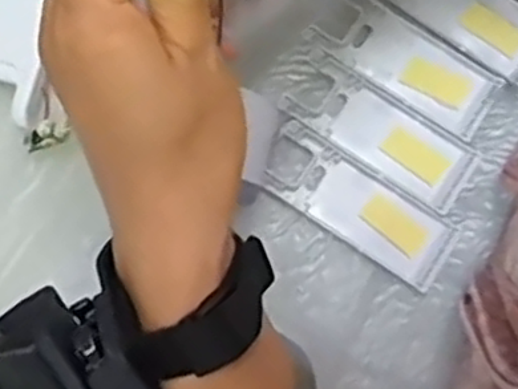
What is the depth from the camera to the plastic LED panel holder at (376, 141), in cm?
44.0
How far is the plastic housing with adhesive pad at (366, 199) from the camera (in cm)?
43.3
